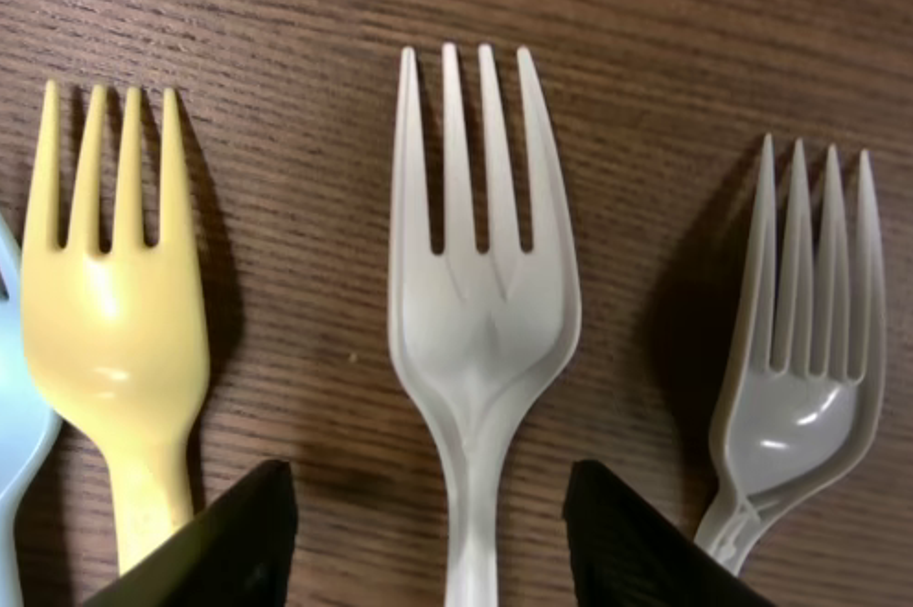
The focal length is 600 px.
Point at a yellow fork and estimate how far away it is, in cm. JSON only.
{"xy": [115, 328], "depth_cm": 8.6}
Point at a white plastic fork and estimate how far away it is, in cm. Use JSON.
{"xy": [483, 306], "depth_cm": 9.1}
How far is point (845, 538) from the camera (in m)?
0.12
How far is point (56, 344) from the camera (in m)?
0.09
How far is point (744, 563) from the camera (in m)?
0.12
